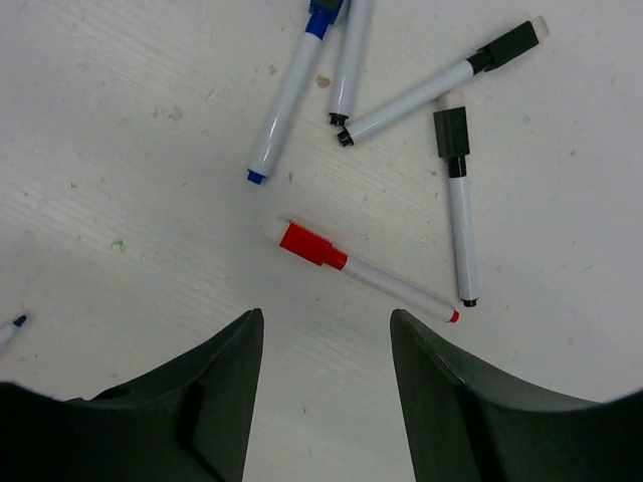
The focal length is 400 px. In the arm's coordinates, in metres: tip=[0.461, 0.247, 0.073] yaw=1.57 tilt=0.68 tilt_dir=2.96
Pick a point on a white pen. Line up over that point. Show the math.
White pen: at (518, 40)
Going straight down, the gripper lands at: (313, 264)
Offset right in the image ≈ 0.097 m
Offset up in the image ≈ 0.105 m
Image right, in the arm's axes = (cos(yaw), sin(yaw)) = (cos(1.57), sin(1.57)) = (0.001, 1.000)
Image up, in the arm's axes = (-sin(yaw), cos(yaw)) = (-1.000, 0.001)
Move = offset right × image right + offset up × image up = 0.097 × (0.001, 1.000) + 0.105 × (-1.000, 0.001) = (-0.105, 0.097) m
Target = tip + move = (0.461, 0.247) + (-0.105, 0.097) = (0.356, 0.344) m
Distance to move = √((-0.105)² + 0.097²) = 0.143 m
Lined up already (within 0.02 m)? 0.143 ≥ 0.02, so no
